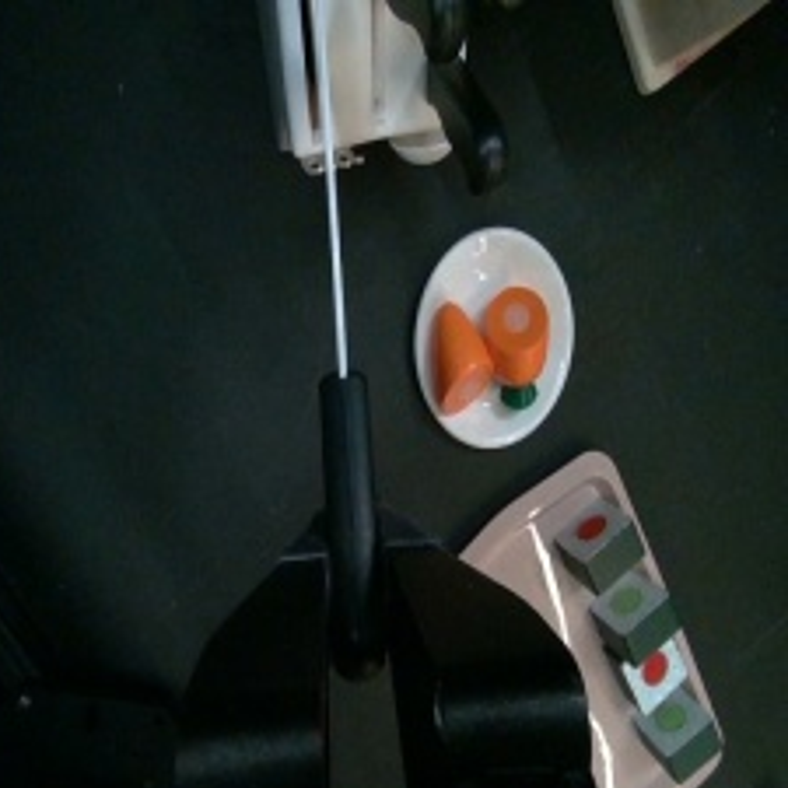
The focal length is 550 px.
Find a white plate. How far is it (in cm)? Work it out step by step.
Pixel: (481, 267)
Endpoints: (415, 337), (572, 337)
Size in the image = 572 - 415 = 157 px
True size ≈ 9.6 cm
Distance = focal length · true size / size in the image = 550 · 9.6 / 157 = 33.6 cm
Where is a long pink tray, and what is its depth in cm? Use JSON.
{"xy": [516, 548], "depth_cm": 35.1}
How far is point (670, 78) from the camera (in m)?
0.305
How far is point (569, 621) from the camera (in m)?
0.362
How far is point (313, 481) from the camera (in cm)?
33.6
